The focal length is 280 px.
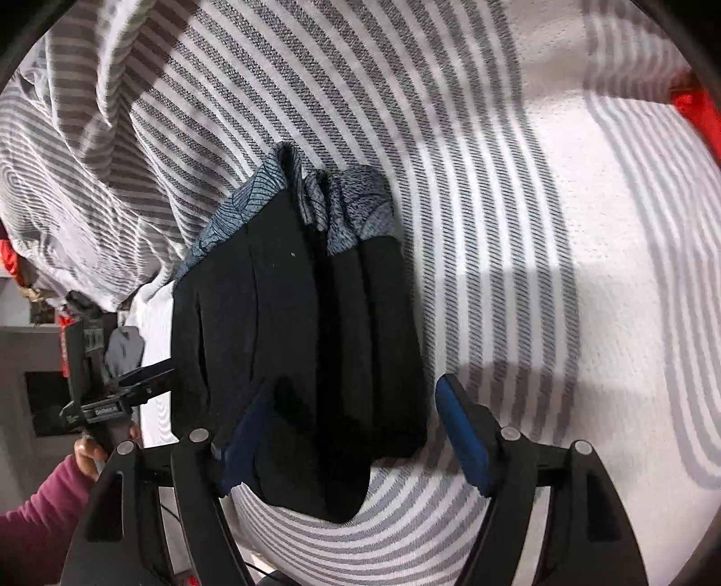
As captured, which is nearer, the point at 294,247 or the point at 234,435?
the point at 234,435

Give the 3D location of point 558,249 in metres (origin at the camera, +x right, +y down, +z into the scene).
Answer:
(0.112, -0.032, 0.122)

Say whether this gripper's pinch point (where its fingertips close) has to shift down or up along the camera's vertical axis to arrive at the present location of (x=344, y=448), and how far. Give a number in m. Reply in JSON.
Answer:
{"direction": "down", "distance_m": 0.033}

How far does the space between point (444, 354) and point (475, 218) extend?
8.3cm

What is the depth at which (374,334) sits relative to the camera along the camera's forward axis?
13.8cm

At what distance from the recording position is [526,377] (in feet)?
0.417

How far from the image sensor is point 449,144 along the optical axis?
0.521 ft

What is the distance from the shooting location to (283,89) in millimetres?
127

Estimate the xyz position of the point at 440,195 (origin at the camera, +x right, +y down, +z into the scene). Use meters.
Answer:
(0.054, -0.071, 0.163)

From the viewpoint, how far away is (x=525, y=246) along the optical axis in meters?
0.133

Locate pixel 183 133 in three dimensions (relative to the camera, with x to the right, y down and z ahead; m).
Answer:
(-0.131, -0.131, 0.150)

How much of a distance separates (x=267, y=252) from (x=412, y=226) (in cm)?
9.1

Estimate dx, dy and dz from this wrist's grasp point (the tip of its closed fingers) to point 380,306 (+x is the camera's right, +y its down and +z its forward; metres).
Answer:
(0.011, -0.037, 0.014)

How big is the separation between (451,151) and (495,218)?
0.057 meters

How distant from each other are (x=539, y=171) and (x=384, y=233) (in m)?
0.108

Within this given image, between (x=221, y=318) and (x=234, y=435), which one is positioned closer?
(x=234, y=435)

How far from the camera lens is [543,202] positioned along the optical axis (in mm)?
127

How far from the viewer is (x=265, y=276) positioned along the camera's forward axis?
0.480 feet

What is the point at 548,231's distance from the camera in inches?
4.96

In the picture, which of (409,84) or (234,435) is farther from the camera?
(409,84)

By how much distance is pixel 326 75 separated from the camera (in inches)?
4.83

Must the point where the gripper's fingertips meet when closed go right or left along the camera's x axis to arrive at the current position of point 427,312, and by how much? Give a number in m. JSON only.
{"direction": "right", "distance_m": 0.041}

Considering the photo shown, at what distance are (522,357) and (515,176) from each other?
0.354 feet

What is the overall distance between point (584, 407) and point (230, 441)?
0.543 ft

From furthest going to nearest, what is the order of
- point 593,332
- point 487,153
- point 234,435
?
point 487,153 > point 593,332 > point 234,435

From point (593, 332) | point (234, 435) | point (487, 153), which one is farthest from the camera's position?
point (487, 153)

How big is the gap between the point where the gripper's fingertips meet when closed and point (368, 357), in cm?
1.4
